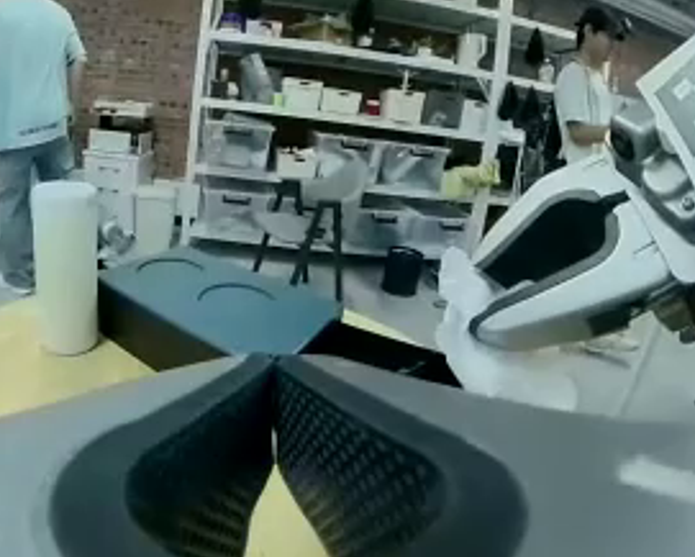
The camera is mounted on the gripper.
1. How far does point (265,52) lie from the point of view of this shot? Give it in feet. A rough figure will do.
7 ft
2. Is it point (8,24) or point (385,147) that's farther from the camera?
Point (385,147)
3. please estimate depth for point (91,73)
Give it in feet. A rough figure will do.
8 ft
4. Is point (257,157) or is point (316,417) the farther one from the camera?
Point (257,157)
5. how far is it point (91,73) to point (265,52)
Give it in feet. A rough figure will do.
5 ft
6. How much distance lies between point (316,417) and point (8,24), point to point? Give it in feet. A rough figure will do.
6 ft
